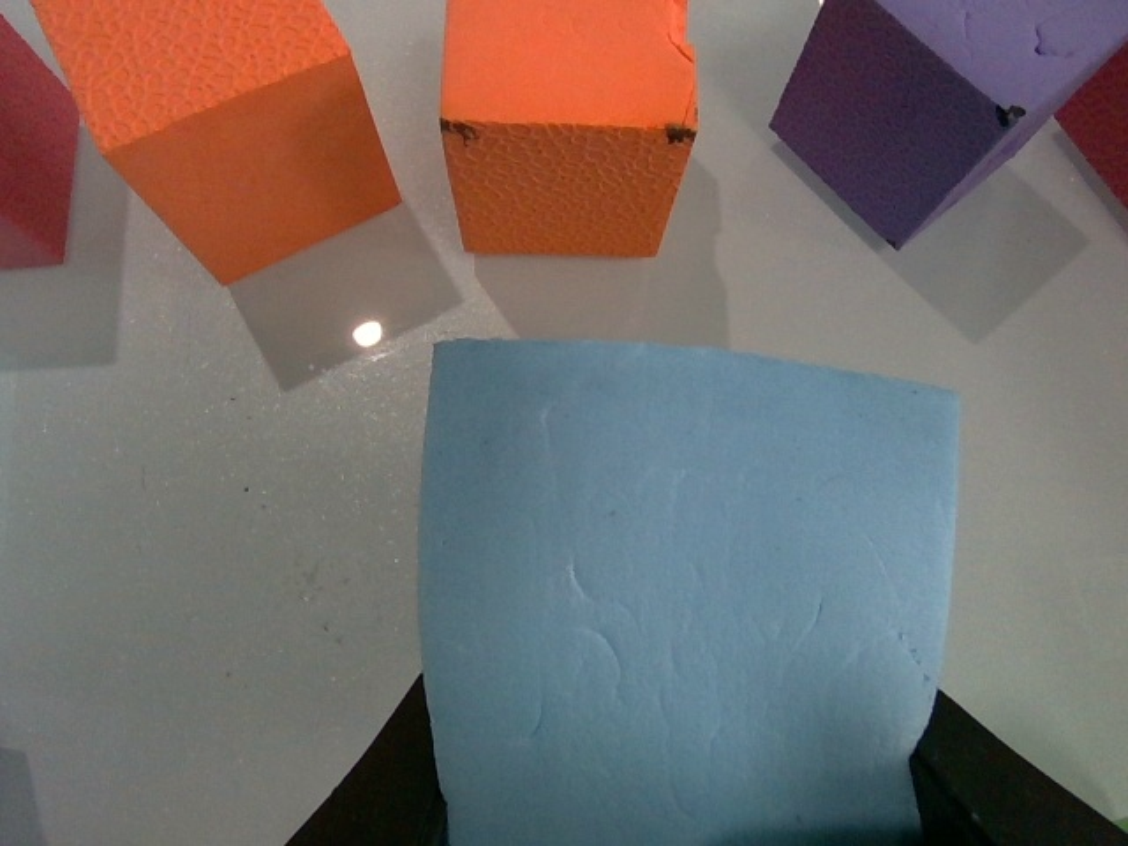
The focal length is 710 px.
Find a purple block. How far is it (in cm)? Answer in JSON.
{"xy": [910, 96], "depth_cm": 18.2}
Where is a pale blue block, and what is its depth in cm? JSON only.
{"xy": [688, 547], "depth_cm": 6.9}
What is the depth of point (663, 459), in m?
0.070
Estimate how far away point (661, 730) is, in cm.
6.6
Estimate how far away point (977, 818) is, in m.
0.060
